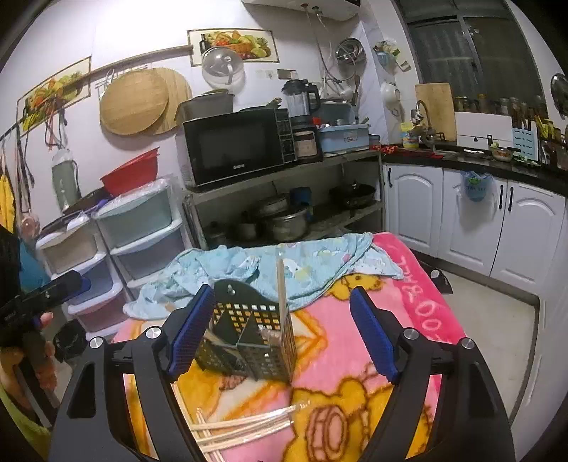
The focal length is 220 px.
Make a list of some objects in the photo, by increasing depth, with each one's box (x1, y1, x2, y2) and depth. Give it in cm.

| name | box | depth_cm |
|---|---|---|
| pink floral blanket | [125, 233, 465, 462] | 24.2 |
| dark green plastic basket | [195, 279, 296, 384] | 33.1 |
| light blue cloth | [124, 233, 403, 319] | 53.6 |
| plastic drawer unit | [95, 179, 172, 248] | 67.8 |
| red plastic basin | [100, 147, 159, 197] | 68.0 |
| metal cooking pot | [175, 90, 234, 126] | 71.9 |
| round wooden cutting board | [100, 70, 168, 135] | 75.0 |
| black microwave oven | [176, 108, 296, 189] | 75.6 |
| plastic drawer unit | [111, 220, 185, 280] | 75.8 |
| round wooden cutting board | [146, 68, 192, 135] | 87.0 |
| black blender | [282, 79, 323, 163] | 93.0 |
| metal cooking pot | [265, 206, 308, 242] | 102.3 |
| metal cooking pot | [252, 194, 288, 218] | 107.2 |
| metal cooking pot | [204, 221, 229, 249] | 107.4 |
| metal cooking pot | [233, 212, 259, 242] | 112.0 |
| blue plastic box | [320, 124, 369, 154] | 112.6 |
| metal cooking pot | [330, 182, 376, 209] | 130.2 |

